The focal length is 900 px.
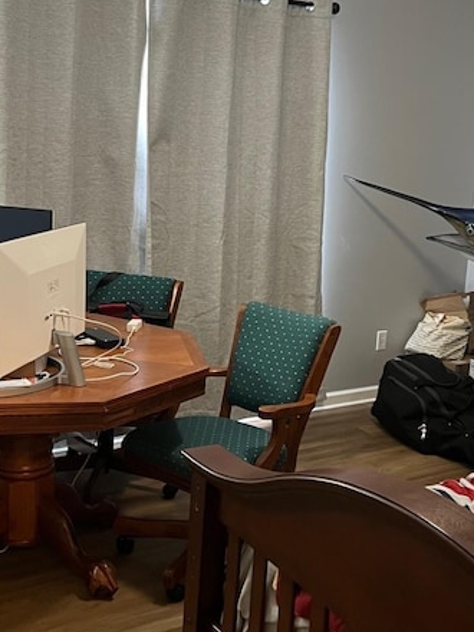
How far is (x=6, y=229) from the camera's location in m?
2.92

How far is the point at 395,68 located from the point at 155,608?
119 inches

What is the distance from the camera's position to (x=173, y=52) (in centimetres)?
384

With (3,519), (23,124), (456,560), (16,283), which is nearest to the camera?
(456,560)

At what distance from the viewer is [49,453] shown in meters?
2.88

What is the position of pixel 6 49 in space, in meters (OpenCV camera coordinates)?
(-0.88, -1.02, 3.48)

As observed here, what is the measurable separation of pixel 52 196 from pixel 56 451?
3.57 ft

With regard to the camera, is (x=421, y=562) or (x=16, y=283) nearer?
(x=421, y=562)

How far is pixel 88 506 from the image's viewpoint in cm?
325

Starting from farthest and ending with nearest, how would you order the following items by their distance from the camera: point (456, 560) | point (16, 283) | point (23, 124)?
1. point (23, 124)
2. point (16, 283)
3. point (456, 560)

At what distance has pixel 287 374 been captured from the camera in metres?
3.05

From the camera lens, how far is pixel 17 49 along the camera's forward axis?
352cm

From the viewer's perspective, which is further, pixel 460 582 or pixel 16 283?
pixel 16 283

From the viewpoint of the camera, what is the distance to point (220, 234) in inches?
160

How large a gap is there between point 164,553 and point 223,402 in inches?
22.0

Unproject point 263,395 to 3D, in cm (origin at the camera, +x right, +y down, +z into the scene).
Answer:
(9, 28, 312)

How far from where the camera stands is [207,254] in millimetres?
4062

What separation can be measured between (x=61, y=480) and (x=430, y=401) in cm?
173

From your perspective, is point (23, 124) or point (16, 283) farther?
point (23, 124)

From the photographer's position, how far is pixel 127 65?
376 cm

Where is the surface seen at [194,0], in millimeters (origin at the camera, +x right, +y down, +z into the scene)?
(-181, -1359, 3852)

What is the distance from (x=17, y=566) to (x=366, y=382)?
7.90 ft

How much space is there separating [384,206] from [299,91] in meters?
0.84
